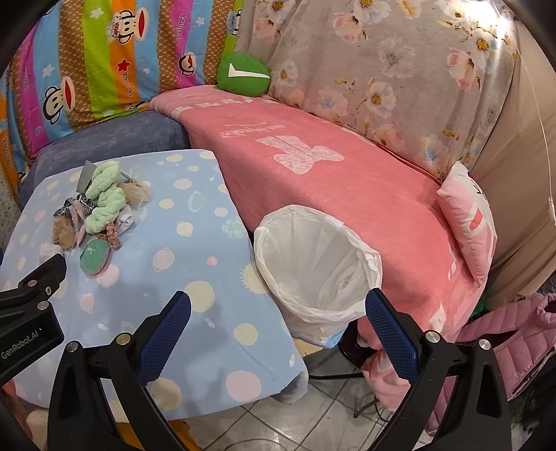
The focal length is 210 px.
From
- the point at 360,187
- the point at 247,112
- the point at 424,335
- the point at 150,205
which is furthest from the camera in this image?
the point at 247,112

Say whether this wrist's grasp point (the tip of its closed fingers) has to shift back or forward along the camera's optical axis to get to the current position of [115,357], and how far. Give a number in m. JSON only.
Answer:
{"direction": "back", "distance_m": 0.078}

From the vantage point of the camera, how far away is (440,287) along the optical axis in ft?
1.28

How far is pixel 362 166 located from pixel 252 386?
0.72 meters

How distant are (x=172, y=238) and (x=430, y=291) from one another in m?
0.55

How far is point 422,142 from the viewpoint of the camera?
76.3cm

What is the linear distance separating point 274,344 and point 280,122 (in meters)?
0.84

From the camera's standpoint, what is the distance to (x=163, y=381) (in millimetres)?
203

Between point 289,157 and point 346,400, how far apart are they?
111.3 cm

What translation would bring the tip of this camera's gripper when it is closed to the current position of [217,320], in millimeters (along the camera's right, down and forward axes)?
(-92, 92, 159)

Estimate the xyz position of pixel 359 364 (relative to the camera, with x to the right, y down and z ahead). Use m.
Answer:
(0.256, 0.421, 0.565)

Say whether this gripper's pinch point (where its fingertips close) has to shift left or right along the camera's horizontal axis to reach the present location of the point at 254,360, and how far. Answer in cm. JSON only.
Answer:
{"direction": "left", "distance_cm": 3.6}

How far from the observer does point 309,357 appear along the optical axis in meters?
0.95

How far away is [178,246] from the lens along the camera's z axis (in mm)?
360

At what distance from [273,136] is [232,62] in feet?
2.79

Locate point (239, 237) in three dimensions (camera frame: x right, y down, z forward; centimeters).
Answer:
(-7.6, 0.9, 40.9)

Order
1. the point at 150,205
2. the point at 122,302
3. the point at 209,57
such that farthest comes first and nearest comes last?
the point at 209,57 → the point at 150,205 → the point at 122,302

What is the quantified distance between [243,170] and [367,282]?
17.66 inches

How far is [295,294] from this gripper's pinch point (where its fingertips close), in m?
0.39

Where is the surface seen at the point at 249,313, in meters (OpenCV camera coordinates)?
(-0.045, 0.122, 0.309)

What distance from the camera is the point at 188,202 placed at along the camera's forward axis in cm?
44.6

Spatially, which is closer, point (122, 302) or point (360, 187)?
point (122, 302)

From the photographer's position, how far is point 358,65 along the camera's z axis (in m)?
0.75

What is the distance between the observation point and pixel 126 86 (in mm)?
676

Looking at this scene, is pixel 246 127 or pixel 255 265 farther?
pixel 246 127

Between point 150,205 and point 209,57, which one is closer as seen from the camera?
point 150,205

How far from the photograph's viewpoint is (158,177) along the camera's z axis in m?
0.48
